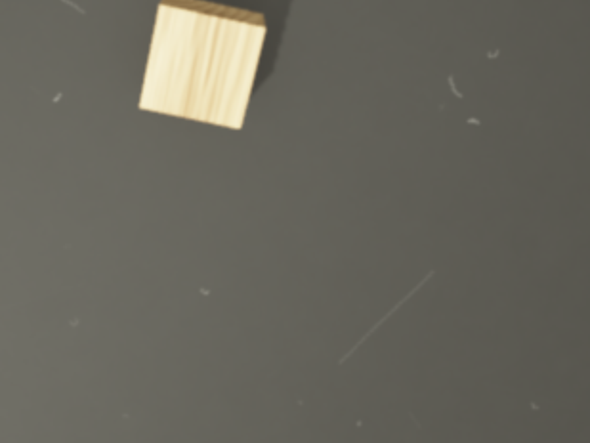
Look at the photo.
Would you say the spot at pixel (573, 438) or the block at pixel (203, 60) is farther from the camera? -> I'd go with the spot at pixel (573, 438).
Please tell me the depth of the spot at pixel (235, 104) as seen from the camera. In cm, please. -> Around 29.4 centimeters.
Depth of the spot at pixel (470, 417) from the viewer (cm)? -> I'd estimate 39.0 centimeters.
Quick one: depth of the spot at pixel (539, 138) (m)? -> Looks like 0.330 meters.
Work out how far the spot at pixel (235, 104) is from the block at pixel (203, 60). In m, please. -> Around 0.019 meters.
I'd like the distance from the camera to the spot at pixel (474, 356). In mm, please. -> 375 millimeters or so.
